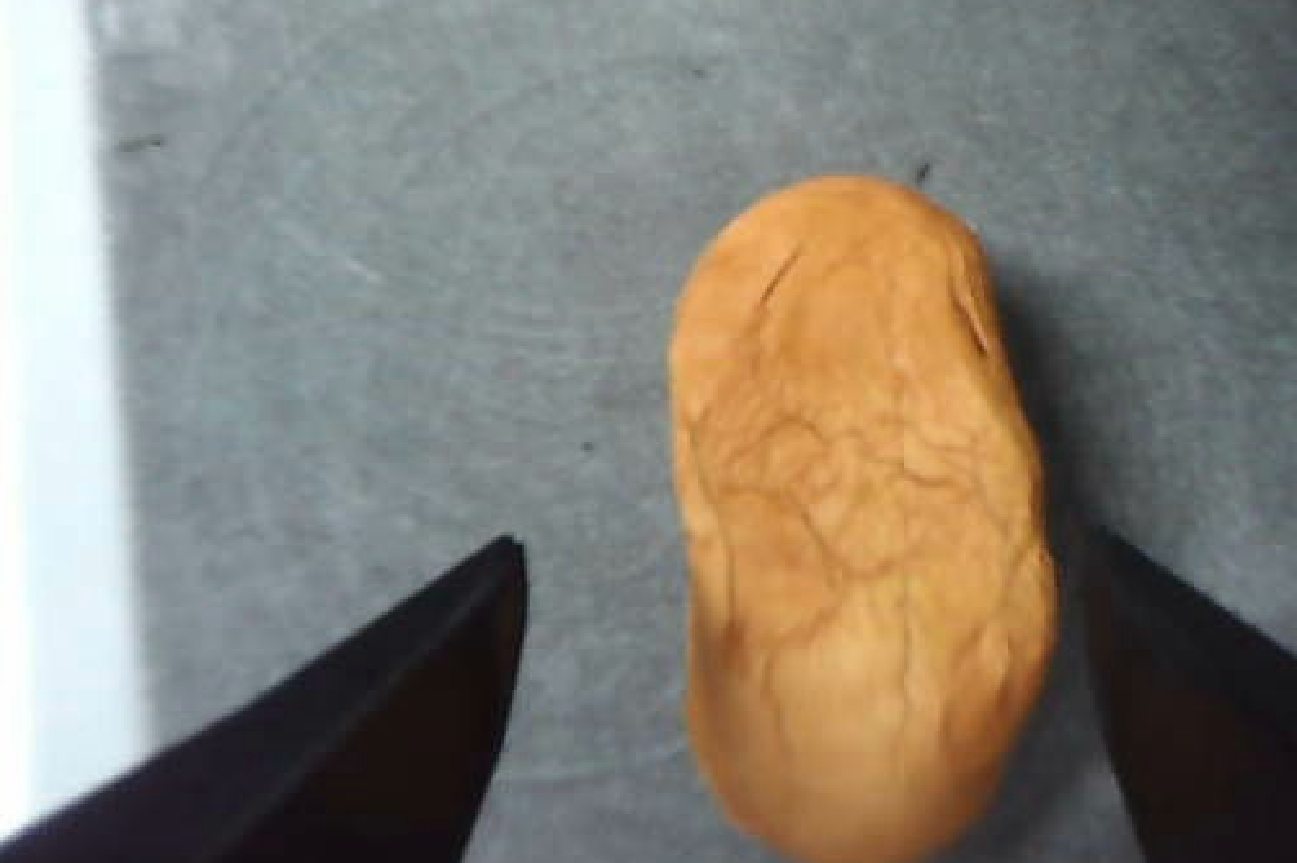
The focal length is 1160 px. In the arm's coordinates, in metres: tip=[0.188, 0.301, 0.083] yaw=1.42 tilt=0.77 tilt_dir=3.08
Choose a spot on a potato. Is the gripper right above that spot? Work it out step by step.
Potato: at (851, 440)
Spot straight below the gripper: (819, 596)
Error right in the image ~ 0.004 m
Error up in the image ~ 0.019 m
Image right, in the arm's axes = (cos(yaw), sin(yaw)) = (cos(1.42), sin(1.42)) = (0.150, 0.989)
Image up, in the arm's axes = (-sin(yaw), cos(yaw)) = (-0.989, 0.150)
Move = error right * image right + error up * image up = 0.004 * (0.150, 0.989) + 0.019 * (-0.989, 0.150) = (-0.018, 0.007) m
Goal = tip + move = (0.188, 0.301) + (-0.018, 0.007) = (0.170, 0.308) m
Length of the move = sqrt((-0.018)**2 + 0.007**2) = 0.019 m
Lined up (within 0.02 m)? 0.019 < 0.02, so yes
